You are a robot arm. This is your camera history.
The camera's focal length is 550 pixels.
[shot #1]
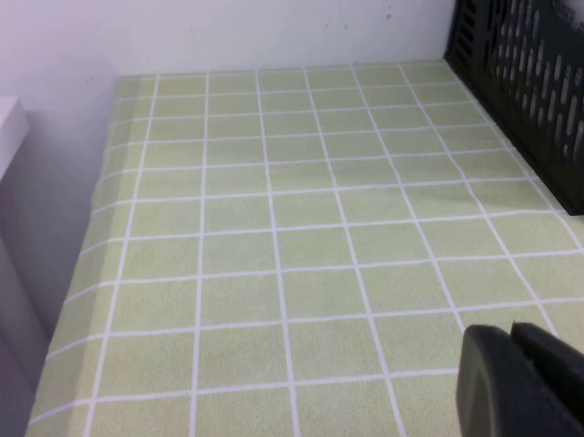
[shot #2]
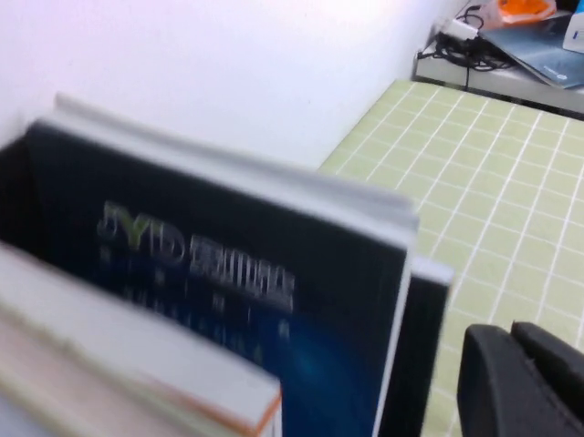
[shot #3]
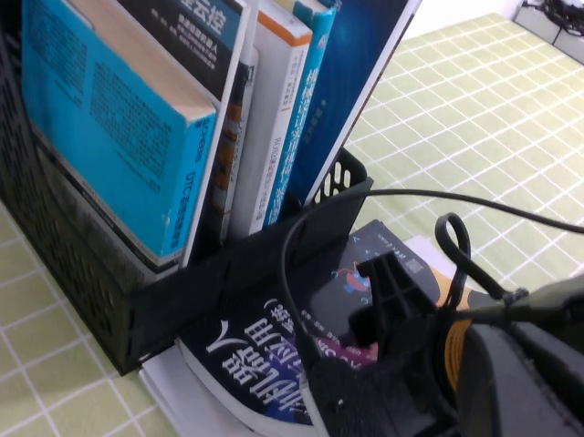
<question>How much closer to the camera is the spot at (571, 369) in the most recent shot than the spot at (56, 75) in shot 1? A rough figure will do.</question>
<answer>0.50 m</answer>
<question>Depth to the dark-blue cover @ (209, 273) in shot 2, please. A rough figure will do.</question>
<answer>About 0.30 m</answer>
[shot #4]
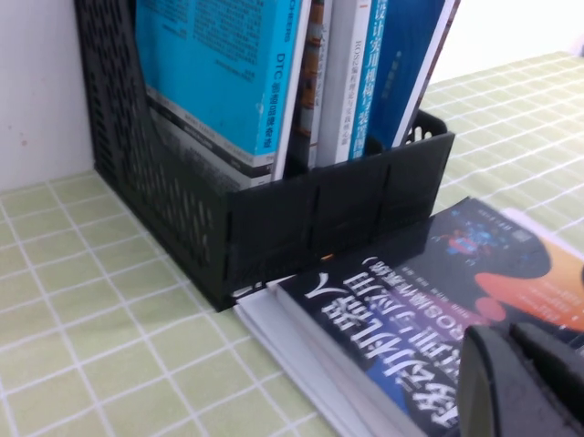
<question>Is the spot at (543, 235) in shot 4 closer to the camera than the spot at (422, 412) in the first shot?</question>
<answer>No</answer>
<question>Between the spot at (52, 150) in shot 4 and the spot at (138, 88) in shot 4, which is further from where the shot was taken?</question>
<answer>The spot at (52, 150) in shot 4</answer>
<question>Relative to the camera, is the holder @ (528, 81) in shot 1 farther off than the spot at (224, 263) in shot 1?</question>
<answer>Yes</answer>
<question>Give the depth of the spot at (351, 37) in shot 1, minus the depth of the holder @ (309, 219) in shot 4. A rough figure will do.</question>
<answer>0.14 m</answer>
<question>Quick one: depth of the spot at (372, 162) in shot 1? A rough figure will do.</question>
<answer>About 0.46 m</answer>
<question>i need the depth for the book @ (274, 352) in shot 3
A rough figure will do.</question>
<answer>About 0.47 m</answer>
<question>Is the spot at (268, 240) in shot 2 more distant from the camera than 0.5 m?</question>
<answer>No</answer>
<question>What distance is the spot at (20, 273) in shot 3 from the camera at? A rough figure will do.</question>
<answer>About 0.51 m</answer>
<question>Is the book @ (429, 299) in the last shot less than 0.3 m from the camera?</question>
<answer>No</answer>
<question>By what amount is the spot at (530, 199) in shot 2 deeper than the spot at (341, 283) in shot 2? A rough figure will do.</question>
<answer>About 0.52 m</answer>
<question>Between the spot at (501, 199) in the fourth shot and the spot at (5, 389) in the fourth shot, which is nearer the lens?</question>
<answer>The spot at (5, 389) in the fourth shot</answer>
